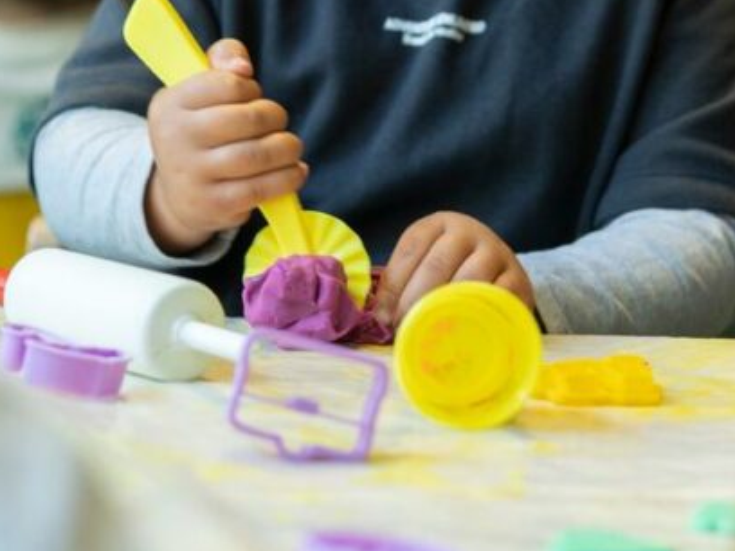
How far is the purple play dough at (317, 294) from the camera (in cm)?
125.2
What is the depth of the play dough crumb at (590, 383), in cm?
118.2
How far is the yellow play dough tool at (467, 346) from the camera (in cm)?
113.6
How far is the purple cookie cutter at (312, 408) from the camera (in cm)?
112.8
